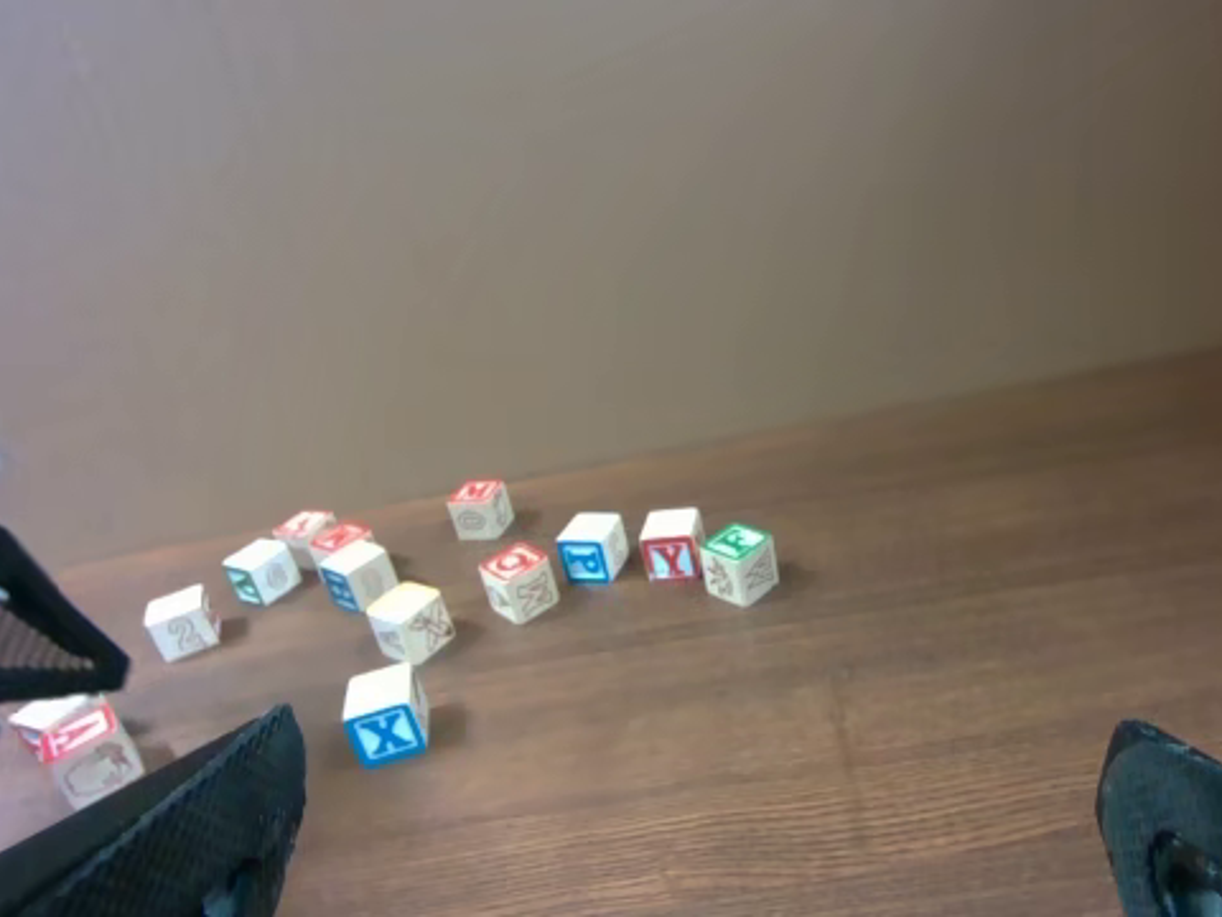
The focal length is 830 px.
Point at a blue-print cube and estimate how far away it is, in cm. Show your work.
Location: (385, 704)
Edge pixels: (372, 671), (399, 758)
Size in the image = √((399 − 372)² + (758 − 671)²) = 91 px
Actual size ≈ 4.2 cm
Distance = focal length × actual size / size in the image = 830 × 4.2 / 91 = 38.3 cm
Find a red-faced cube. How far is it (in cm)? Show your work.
Location: (673, 531)
Edge pixels: (670, 510), (670, 579)
Size in the image = 579 − 510 = 69 px
Actual size ≈ 3.9 cm
Distance = focal length × actual size / size in the image = 830 × 3.9 / 69 = 46.9 cm
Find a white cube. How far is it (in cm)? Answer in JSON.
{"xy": [182, 622], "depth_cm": 47.9}
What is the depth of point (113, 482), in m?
0.61
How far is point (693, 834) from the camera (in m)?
0.31
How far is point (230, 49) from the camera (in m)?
0.50
